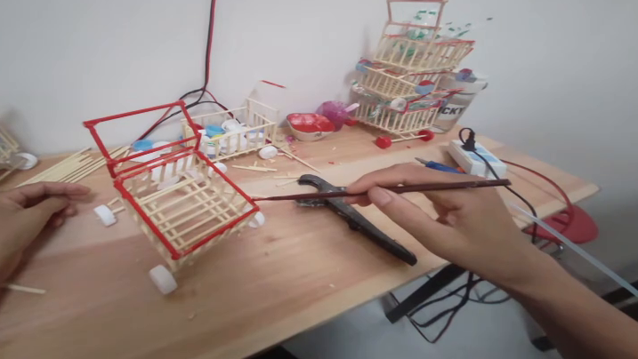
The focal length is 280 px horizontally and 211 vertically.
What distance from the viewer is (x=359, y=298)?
0.34 m

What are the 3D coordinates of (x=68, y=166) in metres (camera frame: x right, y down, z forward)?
(-0.369, -0.019, 0.373)

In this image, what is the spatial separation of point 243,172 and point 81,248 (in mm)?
232

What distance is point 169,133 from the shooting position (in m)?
0.44

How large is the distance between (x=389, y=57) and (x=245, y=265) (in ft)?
1.60

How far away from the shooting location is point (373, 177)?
0.22m

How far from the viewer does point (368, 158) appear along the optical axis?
554 mm

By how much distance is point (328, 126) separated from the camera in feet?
1.89

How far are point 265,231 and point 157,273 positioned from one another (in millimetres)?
132

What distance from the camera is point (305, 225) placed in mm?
397

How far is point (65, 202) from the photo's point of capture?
30.3 cm

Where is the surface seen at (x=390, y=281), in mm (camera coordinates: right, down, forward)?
(72, 138, 369)

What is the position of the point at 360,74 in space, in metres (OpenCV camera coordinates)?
(0.089, -0.282, 0.549)

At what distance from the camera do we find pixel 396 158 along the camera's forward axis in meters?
0.56

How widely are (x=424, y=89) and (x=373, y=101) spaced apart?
132mm

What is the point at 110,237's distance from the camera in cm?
32.6

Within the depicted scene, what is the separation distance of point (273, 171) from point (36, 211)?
29.9 cm
